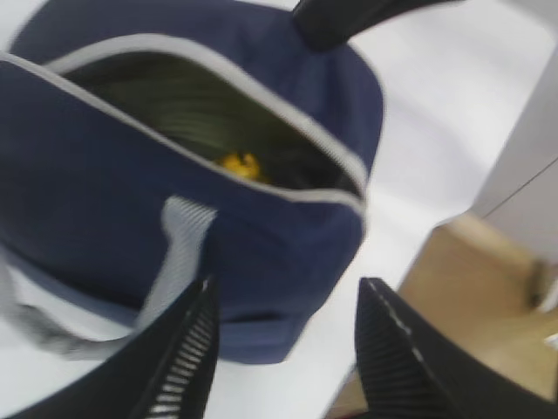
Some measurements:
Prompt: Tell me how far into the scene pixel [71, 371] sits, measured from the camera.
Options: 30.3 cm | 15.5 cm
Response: 30.3 cm

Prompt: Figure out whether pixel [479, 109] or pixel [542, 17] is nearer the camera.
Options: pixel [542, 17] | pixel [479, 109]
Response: pixel [479, 109]

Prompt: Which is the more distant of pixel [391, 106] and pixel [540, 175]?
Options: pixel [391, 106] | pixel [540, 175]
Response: pixel [540, 175]

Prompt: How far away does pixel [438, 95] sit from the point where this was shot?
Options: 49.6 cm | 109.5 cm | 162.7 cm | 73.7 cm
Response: 49.6 cm

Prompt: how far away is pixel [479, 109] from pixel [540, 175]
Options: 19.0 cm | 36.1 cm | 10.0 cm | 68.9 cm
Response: 68.9 cm

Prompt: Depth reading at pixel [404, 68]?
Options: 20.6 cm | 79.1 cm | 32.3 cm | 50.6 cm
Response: 50.6 cm

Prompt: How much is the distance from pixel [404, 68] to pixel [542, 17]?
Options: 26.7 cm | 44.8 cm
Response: 26.7 cm

